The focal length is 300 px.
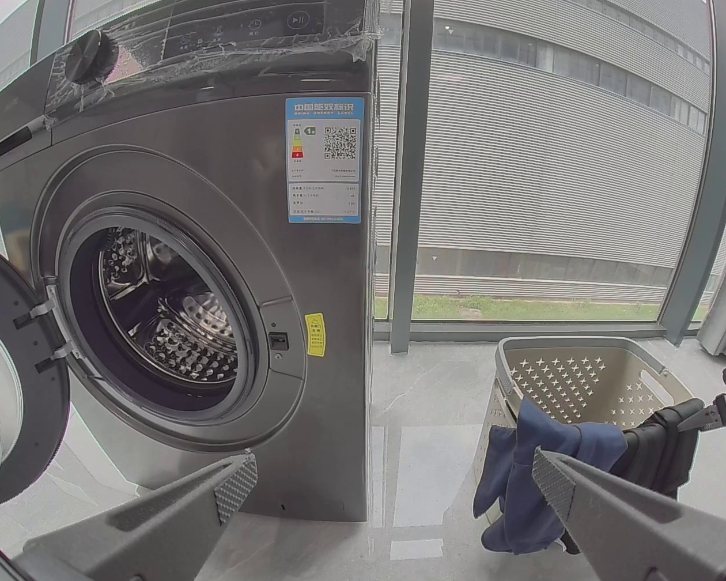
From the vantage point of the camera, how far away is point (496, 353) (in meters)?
0.525

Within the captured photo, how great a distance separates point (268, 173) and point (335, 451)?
0.383m

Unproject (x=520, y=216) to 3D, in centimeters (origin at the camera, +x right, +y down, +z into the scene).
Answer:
(59.6, -29.1, 104.3)

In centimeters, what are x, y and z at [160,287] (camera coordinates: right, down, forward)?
(-49.1, -1.2, 65.4)

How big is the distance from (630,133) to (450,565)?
1567 millimetres

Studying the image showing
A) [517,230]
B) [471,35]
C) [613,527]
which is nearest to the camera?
[613,527]

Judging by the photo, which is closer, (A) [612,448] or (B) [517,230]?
(A) [612,448]

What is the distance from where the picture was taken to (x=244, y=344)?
34.7cm

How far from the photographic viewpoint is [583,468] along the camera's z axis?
0.067 meters

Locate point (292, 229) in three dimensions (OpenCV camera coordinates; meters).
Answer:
(-0.067, -0.058, 0.282)

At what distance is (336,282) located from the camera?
301 millimetres

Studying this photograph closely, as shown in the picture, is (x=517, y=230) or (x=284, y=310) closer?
(x=284, y=310)

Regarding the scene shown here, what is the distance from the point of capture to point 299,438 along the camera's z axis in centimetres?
40.6

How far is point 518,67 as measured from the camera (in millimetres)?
816

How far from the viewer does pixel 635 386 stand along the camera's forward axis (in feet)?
1.632

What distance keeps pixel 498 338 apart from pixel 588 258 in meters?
0.551

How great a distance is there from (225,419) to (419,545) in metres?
0.461

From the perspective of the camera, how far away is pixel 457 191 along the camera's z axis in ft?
3.348

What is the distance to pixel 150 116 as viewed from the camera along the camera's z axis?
0.238 meters

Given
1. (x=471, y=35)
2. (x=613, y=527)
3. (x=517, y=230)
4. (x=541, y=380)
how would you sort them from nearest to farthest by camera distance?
(x=613, y=527)
(x=541, y=380)
(x=471, y=35)
(x=517, y=230)

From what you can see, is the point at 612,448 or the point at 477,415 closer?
the point at 612,448

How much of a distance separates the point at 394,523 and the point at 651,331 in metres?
1.625

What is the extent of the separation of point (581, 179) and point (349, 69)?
117.0cm
